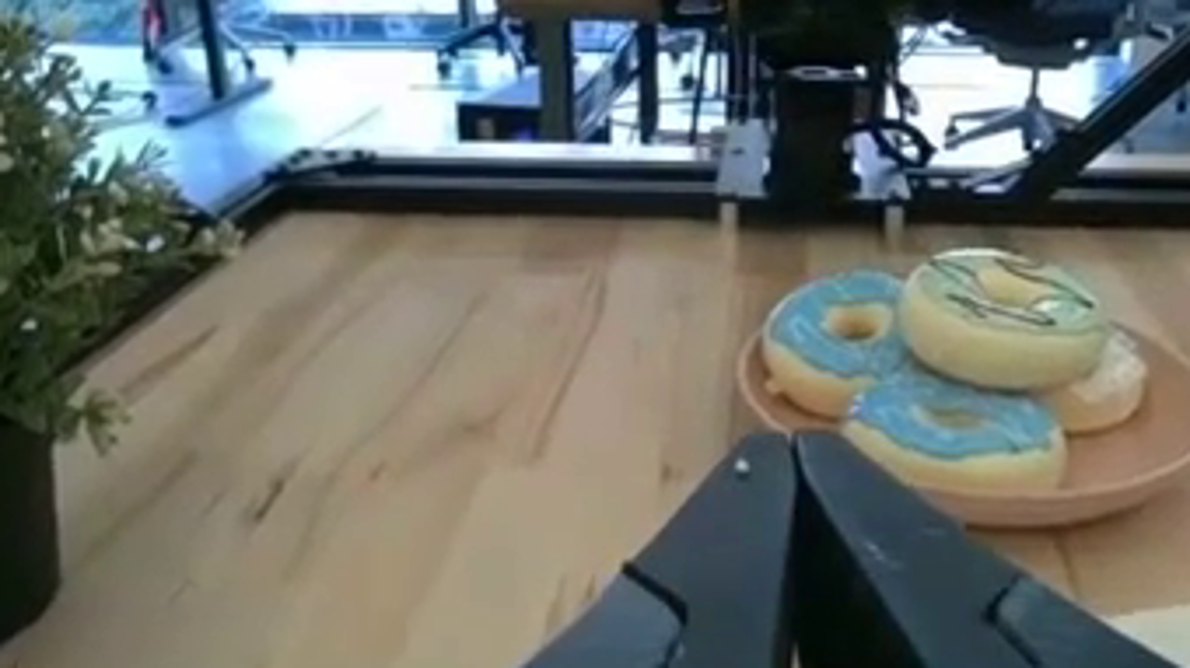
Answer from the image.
Judging from the image, the blue-iced donut @ (960,438) is about 0.078 m long.
In camera coordinates, the blue-iced donut @ (960,438) has a depth of 0.407 m.
